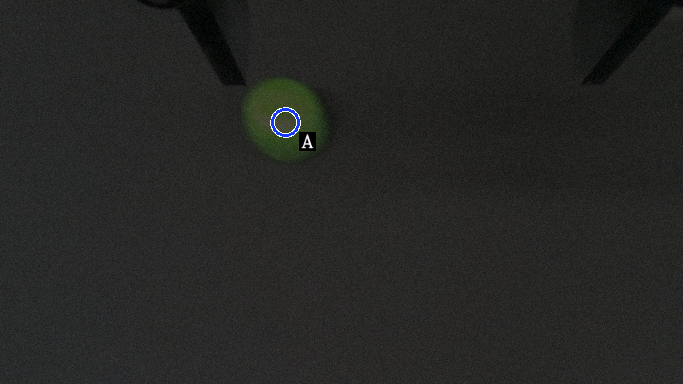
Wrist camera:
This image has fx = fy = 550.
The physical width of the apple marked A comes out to 8 cm.
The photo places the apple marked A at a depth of 50 cm.
